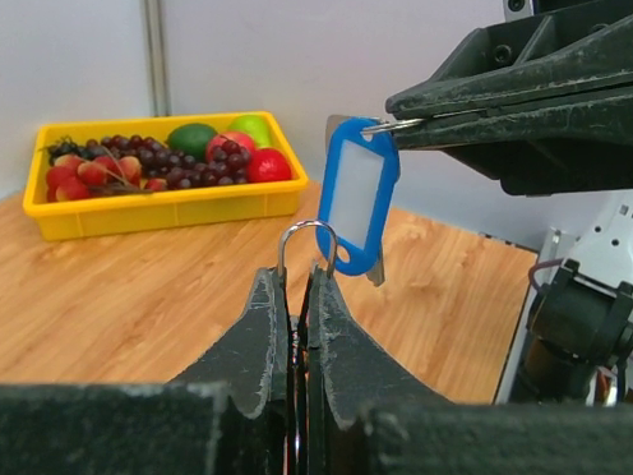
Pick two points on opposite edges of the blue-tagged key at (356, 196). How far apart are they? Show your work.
True size ≈ 1.8 cm
Edge pixels: (323, 191), (389, 201)
Size in pixels = √((389 − 323)² + (201 − 191)²) = 67 px
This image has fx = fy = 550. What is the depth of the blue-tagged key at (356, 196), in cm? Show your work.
Depth = focal length × true size ÷ size in pixels = 550 × 1.8 ÷ 67 = 14.8 cm
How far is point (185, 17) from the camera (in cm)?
95.5
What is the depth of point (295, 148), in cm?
97.5
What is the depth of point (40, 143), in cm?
82.1
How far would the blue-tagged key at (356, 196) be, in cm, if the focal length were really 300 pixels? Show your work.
Depth = focal length × true size ÷ size in pixels = 300 × 1.8 ÷ 67 = 8.1 cm
